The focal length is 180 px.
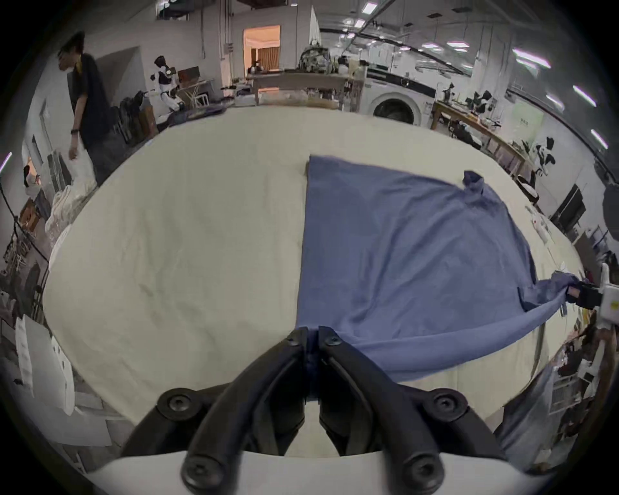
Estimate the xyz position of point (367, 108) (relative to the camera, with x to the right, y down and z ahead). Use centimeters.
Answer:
(43.5, -105.6, 108.0)

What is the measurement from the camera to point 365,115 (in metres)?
0.733

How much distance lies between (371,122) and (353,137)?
0.285 metres

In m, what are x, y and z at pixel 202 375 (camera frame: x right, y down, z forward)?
(-0.118, 0.140, 0.147)

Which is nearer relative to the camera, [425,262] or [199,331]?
[199,331]

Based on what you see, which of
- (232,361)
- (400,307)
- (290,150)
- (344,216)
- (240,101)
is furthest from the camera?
(240,101)

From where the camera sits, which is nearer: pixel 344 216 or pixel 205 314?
pixel 205 314

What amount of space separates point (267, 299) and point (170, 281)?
0.457ft

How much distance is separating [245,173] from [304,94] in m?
1.769

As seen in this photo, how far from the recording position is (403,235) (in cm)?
27.7

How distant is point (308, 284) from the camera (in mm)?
221

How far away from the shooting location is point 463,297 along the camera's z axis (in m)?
0.219

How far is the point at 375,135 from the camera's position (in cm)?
53.8

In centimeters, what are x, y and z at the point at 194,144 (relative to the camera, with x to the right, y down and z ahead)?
(-34.9, -31.4, 42.8)

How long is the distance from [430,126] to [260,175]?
165.4cm

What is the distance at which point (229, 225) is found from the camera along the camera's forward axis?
261 millimetres

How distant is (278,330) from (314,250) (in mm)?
114

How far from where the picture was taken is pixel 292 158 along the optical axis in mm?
381

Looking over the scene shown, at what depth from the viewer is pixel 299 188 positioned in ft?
1.048

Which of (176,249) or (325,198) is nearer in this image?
(176,249)

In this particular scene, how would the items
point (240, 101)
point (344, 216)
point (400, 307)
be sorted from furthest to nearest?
1. point (240, 101)
2. point (344, 216)
3. point (400, 307)

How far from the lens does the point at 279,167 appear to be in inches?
13.97

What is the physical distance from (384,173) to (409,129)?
1.993 ft
